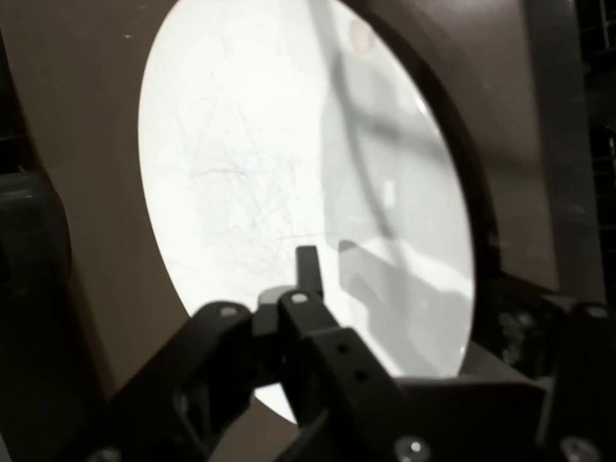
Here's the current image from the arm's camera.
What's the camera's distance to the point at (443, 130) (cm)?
15.1 cm
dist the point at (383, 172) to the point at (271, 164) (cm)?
5.8 cm
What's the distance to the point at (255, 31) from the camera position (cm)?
17.9 cm
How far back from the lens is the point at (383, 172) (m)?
0.159 m
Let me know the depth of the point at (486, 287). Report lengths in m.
0.139 m
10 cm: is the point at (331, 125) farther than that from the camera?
yes
